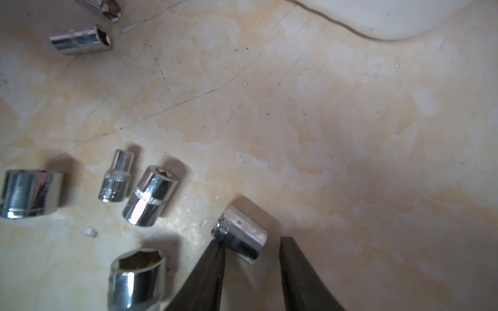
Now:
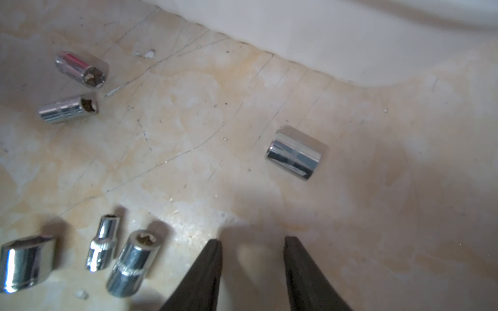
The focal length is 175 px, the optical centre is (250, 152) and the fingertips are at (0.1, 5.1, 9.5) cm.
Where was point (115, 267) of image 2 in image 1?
[130, 199]
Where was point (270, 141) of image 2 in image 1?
[289, 88]
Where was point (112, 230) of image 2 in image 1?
[127, 164]
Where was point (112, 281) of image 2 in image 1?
[130, 210]
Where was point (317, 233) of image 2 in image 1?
[331, 176]
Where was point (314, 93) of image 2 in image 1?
[332, 45]
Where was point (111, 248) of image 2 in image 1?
[125, 182]
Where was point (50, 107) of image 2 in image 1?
[62, 33]
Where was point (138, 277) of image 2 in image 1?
[156, 208]
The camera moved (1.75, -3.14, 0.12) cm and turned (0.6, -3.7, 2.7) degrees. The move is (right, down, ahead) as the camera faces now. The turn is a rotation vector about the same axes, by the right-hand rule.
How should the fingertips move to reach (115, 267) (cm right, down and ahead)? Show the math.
Match in image 1: (130, 199)
Lens distortion: small
Corrected for the turn = (130, 199) rotated by (-0.6, 3.7, -2.7) degrees = (148, 204)
Shift in y = 204 - 267 = -63 px
Pixels from centre = 204 - 152 = 52 px
Depth = (focal length * move down - pixels from centre * move ahead) / shift = (175 * (-3.14) - 52 * 0.12) / (-63) = (-549.5 - 6.24) / (-63) = -555.74 / (-63) = 8.8 cm
Right of the camera ~ -6.9 cm
Down from the camera ~ 5.4 cm
From the fingertips = (right, down, depth) - fingertips = (-6.9, 5.4, 8.8) - (0.1, 5.1, 9.5) = (-7.0, 0.3, -0.7) cm
Between the fingers? no
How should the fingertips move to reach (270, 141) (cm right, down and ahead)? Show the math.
Match in image 1: (289, 88)
Lens distortion: small
Corrected for the turn = (289, 88) rotated by (-0.6, 3.7, -2.7) degrees = (298, 87)
Shift in y = 87 - 141 = -54 px
Pixels from centre = 87 - 152 = -65 px
Depth = (focal length * move down - pixels from centre * move ahead) / shift = (175 * (-3.14) - (-65) * 0.12) / (-54) = (-549.5 - (-7.8)) / (-54) = -541.7 / (-54) = 10.0 cm
Right of the camera = (x - centre x) * depth / focal length = (270 - 250) * 10.0 / 175 = 1.1 cm
Down from the camera = (y - centre y) * depth / focal length = (141 - 152) * 10.0 / 175 = -0.6 cm
From the fingertips = (right, down, depth) - fingertips = (1.1, -0.6, 10.0) - (0.1, 5.1, 9.5) = (1.0, -5.7, 0.5) cm
Between the fingers? no
